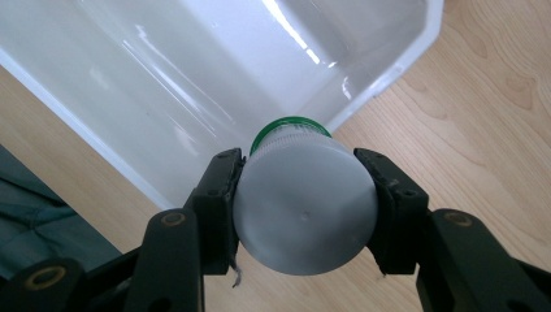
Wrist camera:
[request] Distance of the grey bottle at [306, 208] from the lens? Tell me briefly.
[reply] 8.0 cm or so.
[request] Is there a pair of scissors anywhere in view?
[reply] No, there are no scissors.
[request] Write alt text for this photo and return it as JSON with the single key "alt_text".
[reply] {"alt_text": "Black gripper jaws holding a round container with a grey top beside a white plastic tray on a wooden surface"}
[request] Depth check: is point [303, 298] in front of point [515, 100] from the camera's point of view?
[reply] Nope
[request] What's the depth of point [89, 53] in this frame? Answer in a sentence.
[reply] Its depth is about 21.9 cm.
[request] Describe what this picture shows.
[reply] Two black gripper jaws hold a round, grey-topped container with a green rim at its far end, next to a shallow white tray on a light wooden surface, with some dark teal fabric at the lower left.
